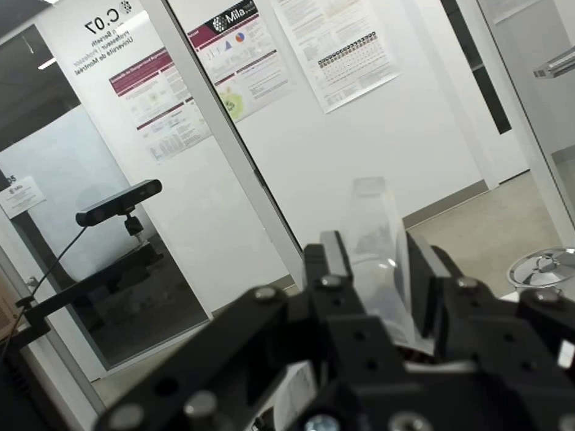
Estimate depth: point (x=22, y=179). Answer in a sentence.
The depth is 3.77 m.
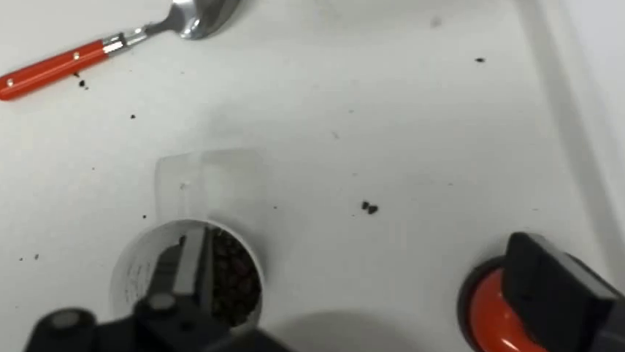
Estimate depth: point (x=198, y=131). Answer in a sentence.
The depth is 0.36 m.
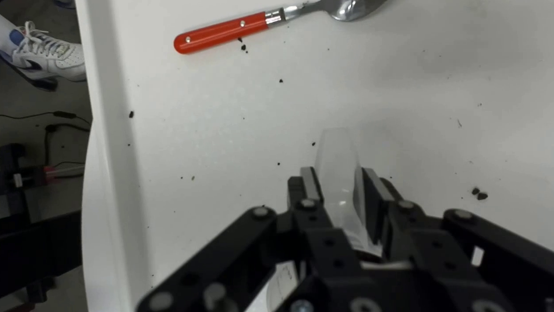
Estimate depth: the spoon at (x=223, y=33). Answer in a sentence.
The depth is 0.27 m.
